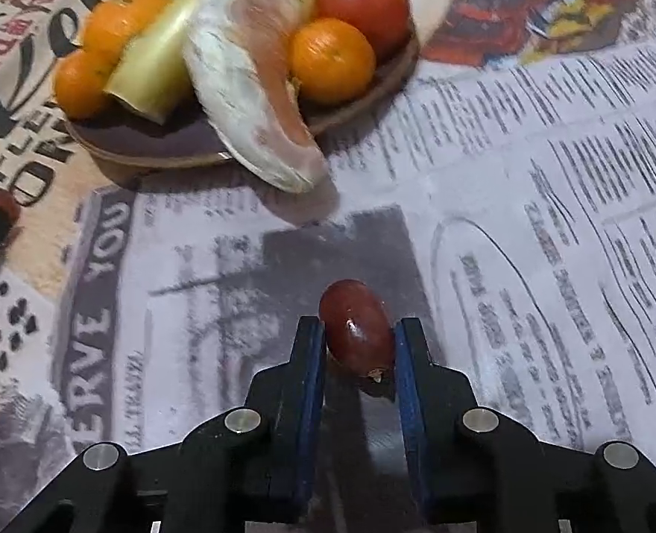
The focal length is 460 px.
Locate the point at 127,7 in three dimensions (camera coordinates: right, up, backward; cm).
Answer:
(-10.9, 13.3, -19.9)

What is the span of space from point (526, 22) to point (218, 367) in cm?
22.8

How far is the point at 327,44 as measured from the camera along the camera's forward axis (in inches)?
6.70

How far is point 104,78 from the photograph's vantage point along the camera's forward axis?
19.1 centimetres

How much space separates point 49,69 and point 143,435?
287mm

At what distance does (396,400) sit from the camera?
137 mm

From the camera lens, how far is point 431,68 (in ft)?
0.664

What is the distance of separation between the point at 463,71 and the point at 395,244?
99 mm

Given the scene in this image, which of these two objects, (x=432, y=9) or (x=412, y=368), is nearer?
(x=412, y=368)

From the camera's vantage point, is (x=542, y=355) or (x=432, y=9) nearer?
(x=542, y=355)

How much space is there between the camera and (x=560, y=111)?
17.6 cm

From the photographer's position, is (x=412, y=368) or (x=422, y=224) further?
(x=422, y=224)

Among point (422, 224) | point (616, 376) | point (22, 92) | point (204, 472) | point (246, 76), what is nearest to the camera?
point (204, 472)

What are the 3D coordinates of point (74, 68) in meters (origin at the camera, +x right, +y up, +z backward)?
(-0.125, 0.092, -0.184)

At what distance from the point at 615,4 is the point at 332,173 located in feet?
0.704

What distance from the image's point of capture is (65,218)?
0.650 feet

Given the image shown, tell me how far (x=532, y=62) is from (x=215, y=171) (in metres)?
0.159

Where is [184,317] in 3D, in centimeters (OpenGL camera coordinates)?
(-5.1, -1.9, -15.8)

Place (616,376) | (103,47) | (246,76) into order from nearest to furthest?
(616,376), (246,76), (103,47)

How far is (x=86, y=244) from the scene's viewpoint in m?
0.185

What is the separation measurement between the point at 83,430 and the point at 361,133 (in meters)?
0.162

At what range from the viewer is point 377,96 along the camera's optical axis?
18.4cm

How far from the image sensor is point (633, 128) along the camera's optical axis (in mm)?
164
